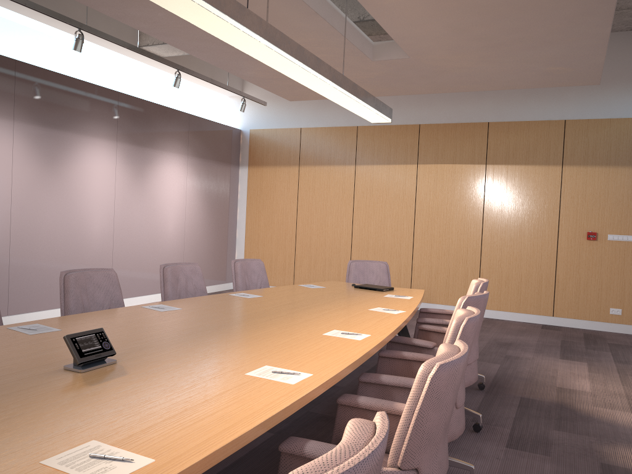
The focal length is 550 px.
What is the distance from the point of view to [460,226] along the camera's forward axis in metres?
8.69

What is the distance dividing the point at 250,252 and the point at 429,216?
3.47 m

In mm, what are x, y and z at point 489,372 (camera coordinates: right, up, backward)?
(1677, -1313, -5303)

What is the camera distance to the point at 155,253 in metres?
8.45

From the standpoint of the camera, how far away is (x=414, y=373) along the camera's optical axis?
3261mm

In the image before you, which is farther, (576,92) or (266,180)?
(266,180)

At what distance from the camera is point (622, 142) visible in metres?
7.73

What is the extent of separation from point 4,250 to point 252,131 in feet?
17.0

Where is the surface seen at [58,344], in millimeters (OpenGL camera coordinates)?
(-1212, -506, -2573)

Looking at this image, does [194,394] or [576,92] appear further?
[576,92]

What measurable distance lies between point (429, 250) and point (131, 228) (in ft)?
15.2

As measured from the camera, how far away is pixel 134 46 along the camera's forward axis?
607 centimetres

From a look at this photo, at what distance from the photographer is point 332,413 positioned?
13.0ft

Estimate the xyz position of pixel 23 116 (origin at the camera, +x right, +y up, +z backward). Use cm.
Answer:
(-337, 138, -631)

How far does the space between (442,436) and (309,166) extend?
26.7ft

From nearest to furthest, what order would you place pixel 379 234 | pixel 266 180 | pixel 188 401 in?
pixel 188 401, pixel 379 234, pixel 266 180

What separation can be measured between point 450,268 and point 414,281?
0.62 m

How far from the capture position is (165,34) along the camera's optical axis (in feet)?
17.1

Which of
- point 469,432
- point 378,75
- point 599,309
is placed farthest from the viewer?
point 599,309

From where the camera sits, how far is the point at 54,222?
22.2ft

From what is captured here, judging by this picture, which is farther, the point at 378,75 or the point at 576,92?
the point at 576,92

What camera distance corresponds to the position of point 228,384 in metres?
2.09

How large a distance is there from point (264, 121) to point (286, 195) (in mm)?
1466
